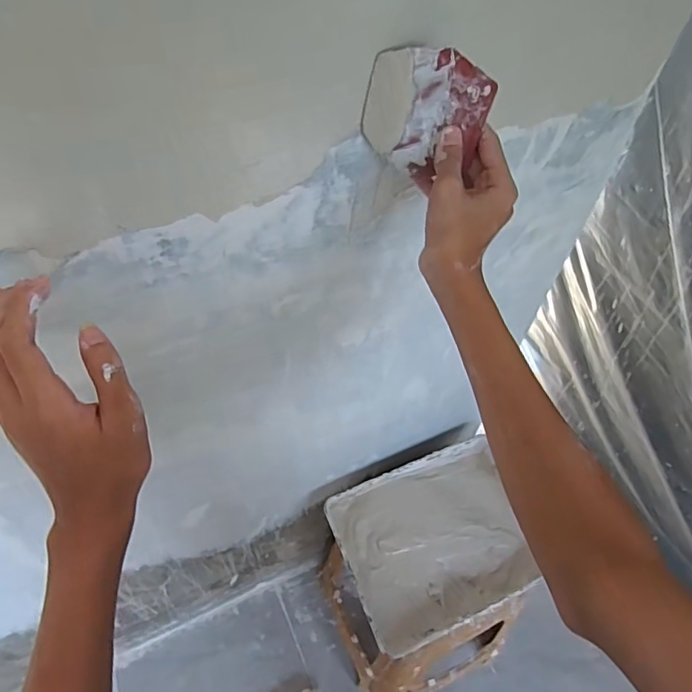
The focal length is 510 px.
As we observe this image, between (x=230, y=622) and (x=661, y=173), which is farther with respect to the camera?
(x=230, y=622)

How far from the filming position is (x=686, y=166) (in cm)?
69.1

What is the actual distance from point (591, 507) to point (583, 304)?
0.80 metres

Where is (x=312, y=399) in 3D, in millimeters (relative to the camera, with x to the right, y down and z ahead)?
(-48, 76, 729)

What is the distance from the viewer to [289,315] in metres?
0.57

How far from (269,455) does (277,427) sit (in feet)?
0.27

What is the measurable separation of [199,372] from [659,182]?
69.7 centimetres

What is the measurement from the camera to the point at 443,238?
0.39 metres

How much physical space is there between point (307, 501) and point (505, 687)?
25.98 inches

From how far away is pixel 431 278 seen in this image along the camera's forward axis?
41.7 cm

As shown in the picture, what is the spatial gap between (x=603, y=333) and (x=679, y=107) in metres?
0.46

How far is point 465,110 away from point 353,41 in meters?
0.10

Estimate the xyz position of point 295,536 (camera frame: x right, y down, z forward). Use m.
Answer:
(-0.112, 0.420, 1.142)

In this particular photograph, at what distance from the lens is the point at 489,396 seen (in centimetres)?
37.5

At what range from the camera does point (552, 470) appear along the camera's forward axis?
13.61 inches

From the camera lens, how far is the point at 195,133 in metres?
0.39

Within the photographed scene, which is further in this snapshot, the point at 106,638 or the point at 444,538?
the point at 444,538

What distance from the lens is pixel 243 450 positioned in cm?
77.2

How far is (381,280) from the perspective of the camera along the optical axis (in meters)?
0.59

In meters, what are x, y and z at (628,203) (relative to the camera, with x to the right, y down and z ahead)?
(0.451, -0.228, 0.812)

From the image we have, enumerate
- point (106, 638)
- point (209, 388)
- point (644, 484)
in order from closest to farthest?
point (106, 638) → point (209, 388) → point (644, 484)

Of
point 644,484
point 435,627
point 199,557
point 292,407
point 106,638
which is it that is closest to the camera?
point 106,638

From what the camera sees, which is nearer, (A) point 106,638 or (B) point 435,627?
(A) point 106,638
